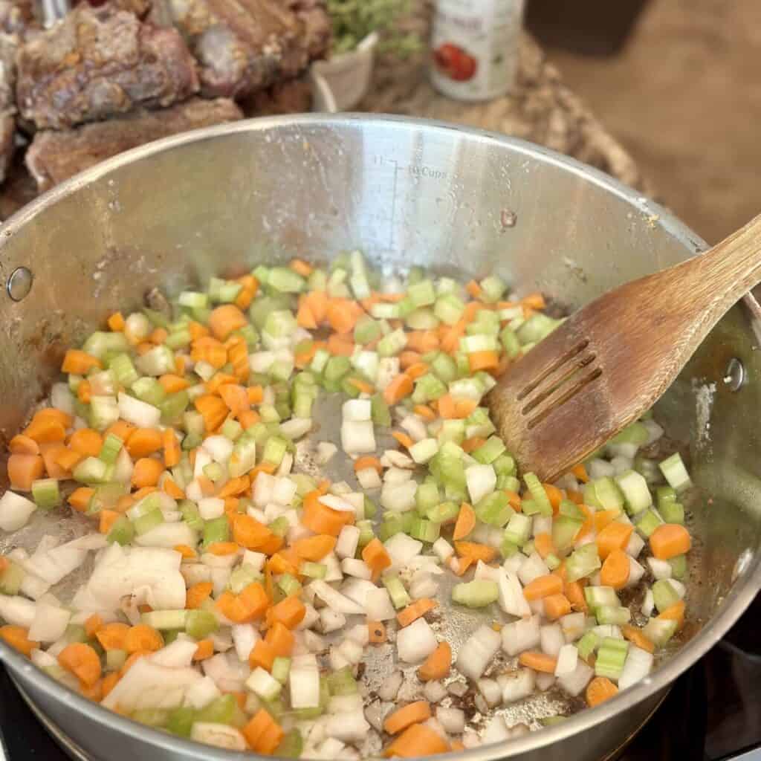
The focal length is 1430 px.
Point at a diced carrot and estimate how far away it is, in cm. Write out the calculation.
Pixel: (323, 516)
Opposite edges: (304, 506), (345, 525)
Apparent span = √((345 - 304)² + (525 - 506)²) = 45 px
Actual span ≈ 1.8 cm
Distance = focal length · actual span / apparent span = 1430 · 1.8 / 45 = 57.2 cm
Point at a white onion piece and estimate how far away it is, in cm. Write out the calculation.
Pixel: (478, 652)
Opposite edges: (464, 674), (493, 629)
Apparent span = √((493 - 464)² + (674 - 629)²) = 54 px
Actual span ≈ 2.1 cm
Distance = focal length · actual span / apparent span = 1430 · 2.1 / 54 = 55.6 cm
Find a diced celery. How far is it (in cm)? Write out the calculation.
Pixel: (475, 594)
Opposite edges: (452, 595), (499, 591)
Apparent span = √((499 - 452)² + (595 - 591)²) = 47 px
Actual span ≈ 1.9 cm
Distance = focal length · actual span / apparent span = 1430 · 1.9 / 47 = 57.8 cm
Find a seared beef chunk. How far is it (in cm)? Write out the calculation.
Pixel: (117, 137)
Opposite edges: (27, 163), (232, 102)
Apparent span = √((232 - 27)² + (163 - 102)²) = 214 px
Actual span ≈ 9.7 cm
Distance = focal length · actual span / apparent span = 1430 · 9.7 / 214 = 64.8 cm
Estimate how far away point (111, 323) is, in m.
0.65
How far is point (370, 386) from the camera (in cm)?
65.8
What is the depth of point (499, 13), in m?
0.76
